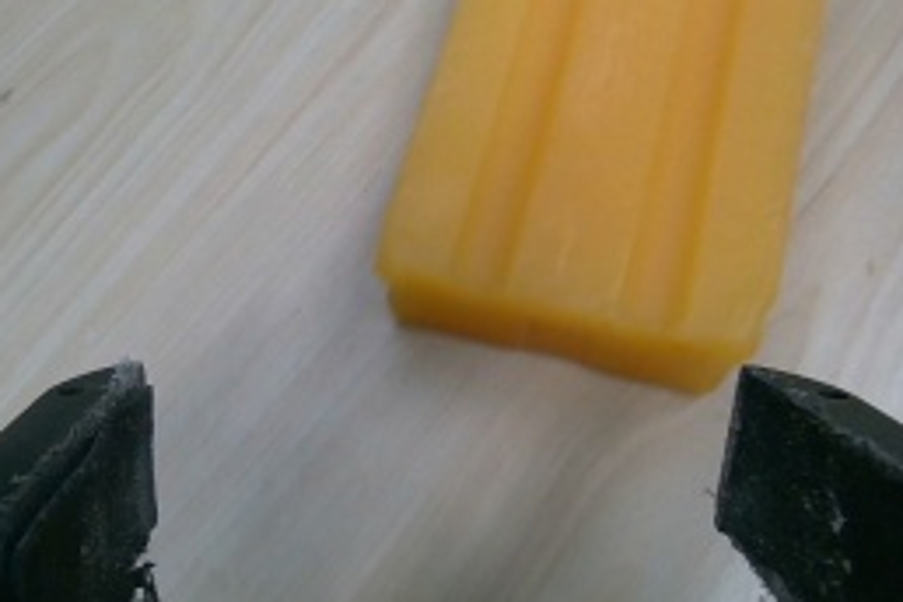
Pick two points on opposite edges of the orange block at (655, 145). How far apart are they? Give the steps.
Actual span ≈ 6.8 cm
Edges: (428, 100), (792, 172)
Span in the image = √((792 - 428)² + (172 - 100)²) = 371 px
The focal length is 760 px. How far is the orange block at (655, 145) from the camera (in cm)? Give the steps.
Depth = focal length × actual span / span in the image = 760 × 6.8 / 371 = 13.9 cm
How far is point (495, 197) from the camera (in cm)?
14.1
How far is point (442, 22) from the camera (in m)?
0.193
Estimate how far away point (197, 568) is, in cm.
15.6
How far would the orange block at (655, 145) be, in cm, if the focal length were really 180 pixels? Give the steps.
Depth = focal length × actual span / span in the image = 180 × 6.8 / 371 = 3.3 cm
